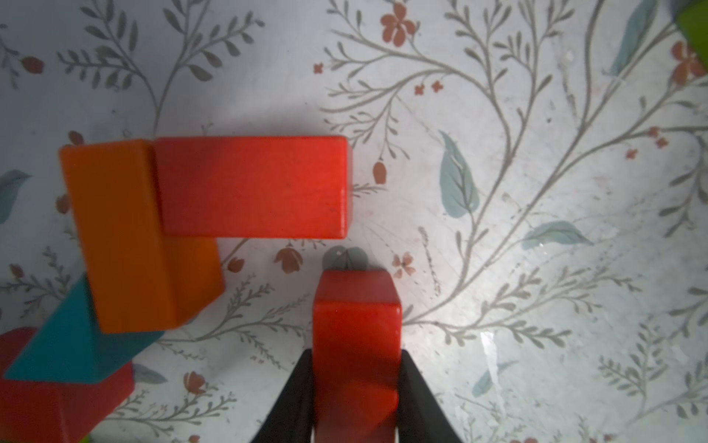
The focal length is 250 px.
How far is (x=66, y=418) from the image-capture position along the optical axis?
93 millimetres

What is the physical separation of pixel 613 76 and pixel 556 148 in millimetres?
30

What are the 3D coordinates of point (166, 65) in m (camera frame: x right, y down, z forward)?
(-0.075, -0.058, 0.099)

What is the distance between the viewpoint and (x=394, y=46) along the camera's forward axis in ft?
0.307

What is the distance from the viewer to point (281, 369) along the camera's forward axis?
0.383 ft

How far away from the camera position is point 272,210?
0.250 feet

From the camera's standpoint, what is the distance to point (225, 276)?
4.38 inches

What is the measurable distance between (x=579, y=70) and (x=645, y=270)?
80 mm

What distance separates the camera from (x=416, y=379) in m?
0.077

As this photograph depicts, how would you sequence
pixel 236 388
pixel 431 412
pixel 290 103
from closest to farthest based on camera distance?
pixel 431 412
pixel 290 103
pixel 236 388

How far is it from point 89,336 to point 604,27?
21.0cm

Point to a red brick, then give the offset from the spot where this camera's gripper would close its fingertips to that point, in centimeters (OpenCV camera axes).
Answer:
(252, 187), offset (-3.1, -6.0, -2.0)

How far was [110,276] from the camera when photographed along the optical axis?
8.2 centimetres

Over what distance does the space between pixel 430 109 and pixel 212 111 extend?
87mm

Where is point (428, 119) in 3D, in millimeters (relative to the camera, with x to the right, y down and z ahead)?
(29, -37, 97)

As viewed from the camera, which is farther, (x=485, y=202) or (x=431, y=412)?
(x=485, y=202)

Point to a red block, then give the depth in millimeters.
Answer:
(356, 315), 77 millimeters

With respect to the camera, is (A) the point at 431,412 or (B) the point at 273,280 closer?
(A) the point at 431,412

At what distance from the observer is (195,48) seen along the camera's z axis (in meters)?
0.098
